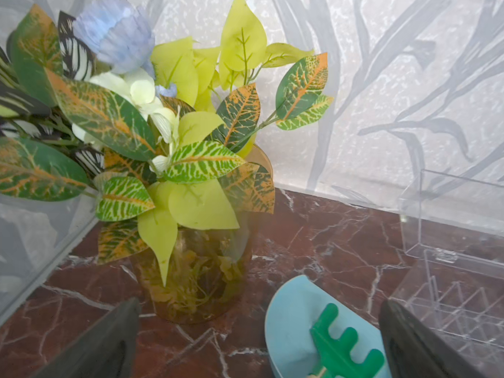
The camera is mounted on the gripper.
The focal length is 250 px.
Taken left-right from the claw, the blue dustpan seen at (x=298, y=304) is located 2 inches right.
Ignoring sideways offset, the blue dustpan seen at (x=298, y=304) is ahead of the fingertips along the gripper's pointing direction by 6 inches.
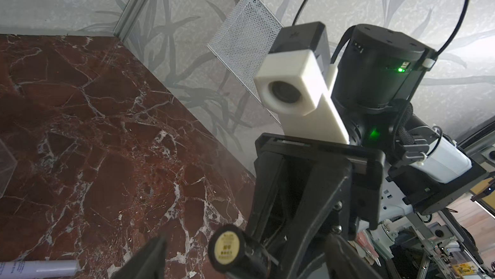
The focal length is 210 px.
Taken left-right from the claw, the lilac tube seen at (x=15, y=270) is located 10 inches left.
Ignoring sideways offset, the lilac tube seen at (x=15, y=270) is ahead of the fingertips along the gripper's pointing direction by 3 inches.
